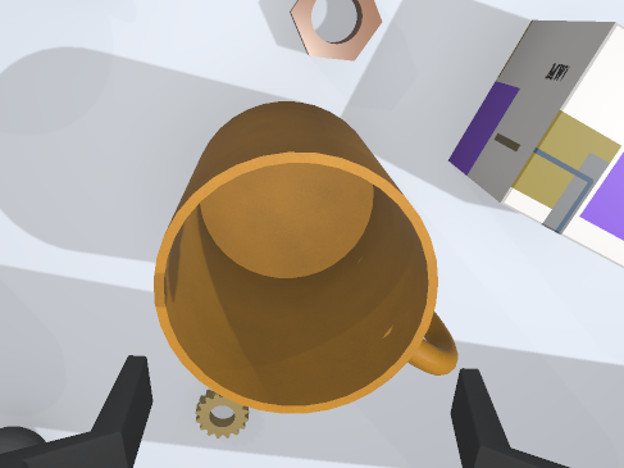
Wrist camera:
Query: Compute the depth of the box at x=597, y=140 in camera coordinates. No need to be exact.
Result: 23 centimetres
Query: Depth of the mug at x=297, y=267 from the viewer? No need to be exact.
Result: 31 centimetres
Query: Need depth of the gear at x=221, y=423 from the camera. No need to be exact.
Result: 33 centimetres
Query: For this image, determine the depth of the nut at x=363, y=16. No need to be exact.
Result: 26 centimetres
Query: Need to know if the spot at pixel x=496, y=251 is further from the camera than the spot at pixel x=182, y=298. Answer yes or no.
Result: yes
